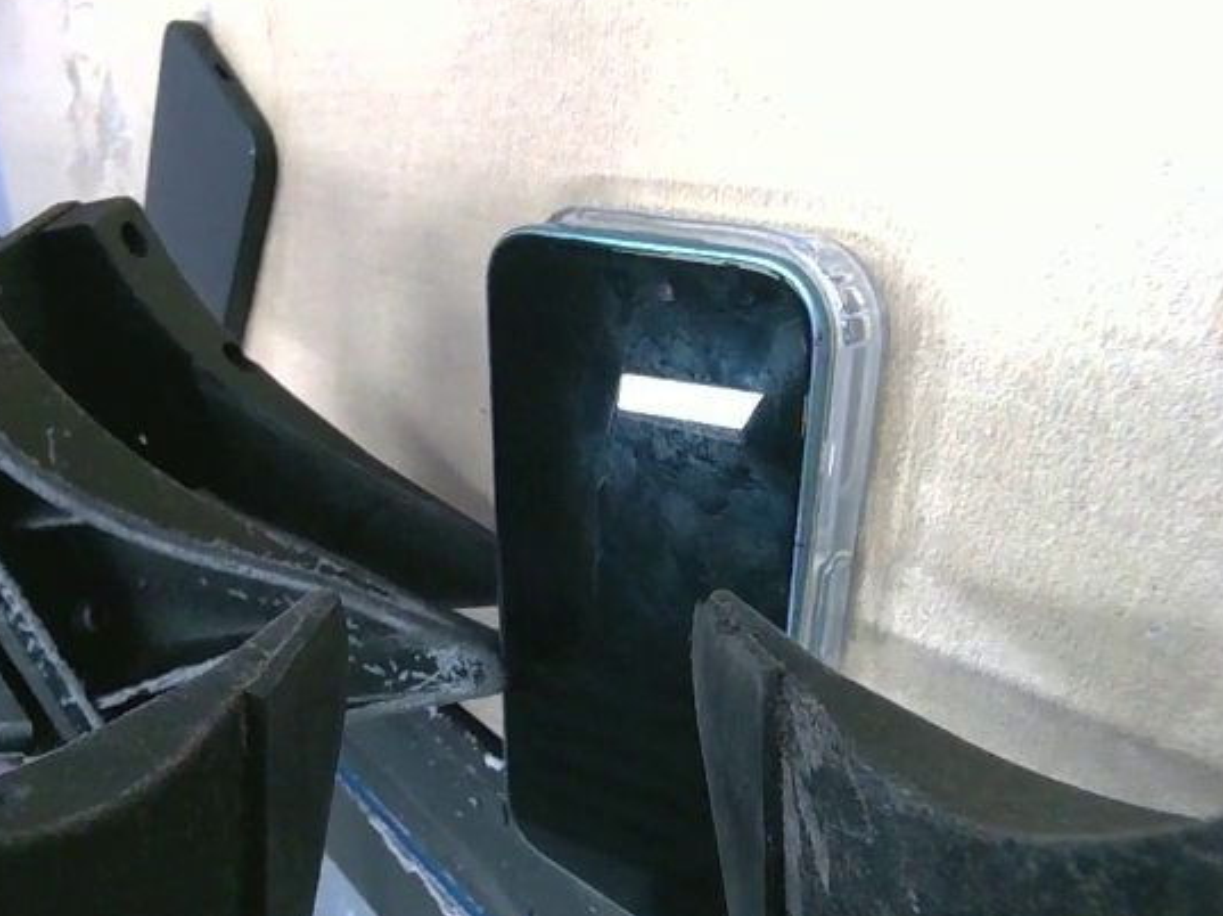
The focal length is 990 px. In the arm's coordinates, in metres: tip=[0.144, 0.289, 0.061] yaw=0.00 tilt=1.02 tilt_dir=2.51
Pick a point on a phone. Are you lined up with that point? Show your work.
Phone: at (684, 333)
Spot straight below the gripper: (697, 549)
Error right in the picture ≈ -0.004 m
Error up in the picture ≈ 0.037 m
Picture right, in the arm's axes = (cos(yaw), sin(yaw)) = (cos(0.00), sin(0.00)) = (1.000, 0.000)
Picture up, in the arm's axes = (-sin(yaw), cos(yaw)) = (0.000, 1.000)
Move = error right · picture right + error up · picture up = -0.004 · (1.000, 0.000) + 0.037 · (0.000, 1.000) = (-0.004, 0.037) m
Target = tip + move = (0.144, 0.289) + (-0.004, 0.037) = (0.140, 0.326) m
Distance to move = √((-0.004)² + 0.037²) = 0.037 m
Lined up (within 0.02 m)? 0.037 ≥ 0.02, so no
